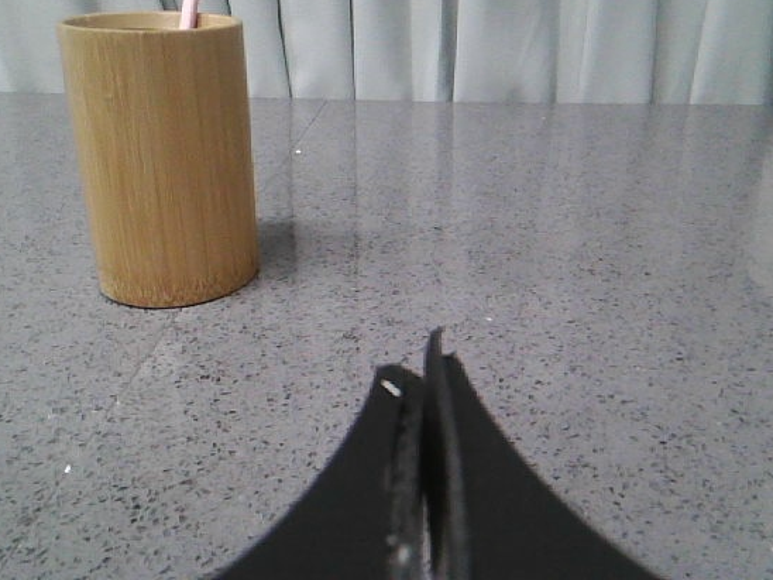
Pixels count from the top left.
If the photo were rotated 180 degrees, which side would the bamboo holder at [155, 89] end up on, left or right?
right
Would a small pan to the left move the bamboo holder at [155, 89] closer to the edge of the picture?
no
